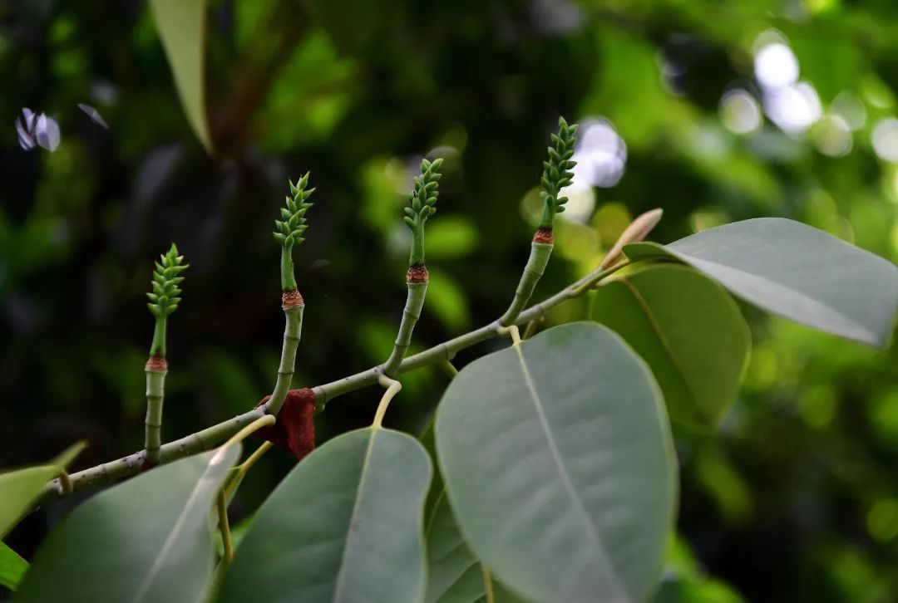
- Say the depth of the green stem @ (320, 394). Say it as you would aloud.
- thirty-one centimetres
